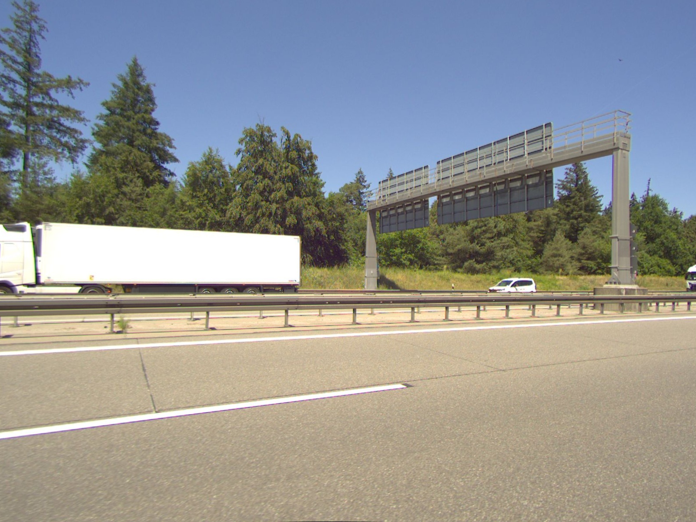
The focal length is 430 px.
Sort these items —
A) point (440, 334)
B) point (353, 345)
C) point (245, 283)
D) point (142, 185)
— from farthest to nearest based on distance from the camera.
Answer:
point (142, 185) > point (245, 283) > point (440, 334) > point (353, 345)

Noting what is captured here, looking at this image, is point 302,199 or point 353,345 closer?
point 353,345

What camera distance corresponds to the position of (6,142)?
47670 mm

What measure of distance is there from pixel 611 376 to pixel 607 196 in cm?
1631

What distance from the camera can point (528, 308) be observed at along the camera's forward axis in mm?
17454

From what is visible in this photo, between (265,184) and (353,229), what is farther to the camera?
(353,229)

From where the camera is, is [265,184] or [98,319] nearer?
[98,319]

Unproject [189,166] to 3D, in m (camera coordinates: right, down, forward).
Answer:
(-19.15, -10.93, 50.97)

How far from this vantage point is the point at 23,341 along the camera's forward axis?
7.56 metres

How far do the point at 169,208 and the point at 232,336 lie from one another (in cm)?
4371

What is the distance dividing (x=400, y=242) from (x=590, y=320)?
4527 centimetres

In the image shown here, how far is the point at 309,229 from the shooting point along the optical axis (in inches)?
1908

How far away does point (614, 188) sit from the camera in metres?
20.0

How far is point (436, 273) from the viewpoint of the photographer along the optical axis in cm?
4449

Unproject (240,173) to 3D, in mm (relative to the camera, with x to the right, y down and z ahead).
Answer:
(-12320, -9591, 48513)

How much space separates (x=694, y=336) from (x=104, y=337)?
13.3 meters

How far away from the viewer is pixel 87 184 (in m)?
44.2

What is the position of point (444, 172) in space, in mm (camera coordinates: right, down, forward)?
(6942, -6110, 31195)

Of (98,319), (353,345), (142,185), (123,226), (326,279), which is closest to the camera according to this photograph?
(353,345)

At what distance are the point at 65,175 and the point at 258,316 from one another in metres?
41.8

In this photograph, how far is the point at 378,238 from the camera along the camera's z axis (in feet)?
196

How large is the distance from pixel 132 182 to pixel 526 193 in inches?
1651

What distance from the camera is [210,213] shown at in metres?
49.0
